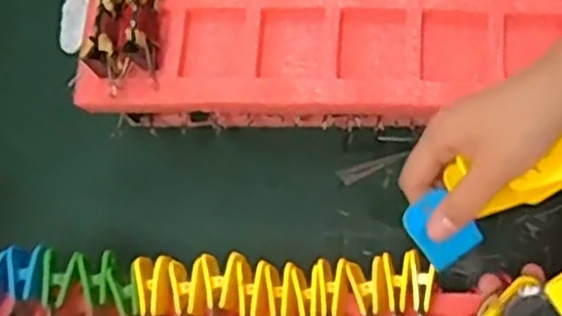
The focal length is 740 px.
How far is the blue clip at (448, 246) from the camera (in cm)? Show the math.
Edges: (418, 199), (463, 256)
True size ≈ 4.5 cm
Size in pixels = sqrt((463 - 418)^2 + (256 - 199)^2) = 73 px
Depth = focal length * true size / size in pixels = 740 * 4.5 / 73 = 45.6 cm
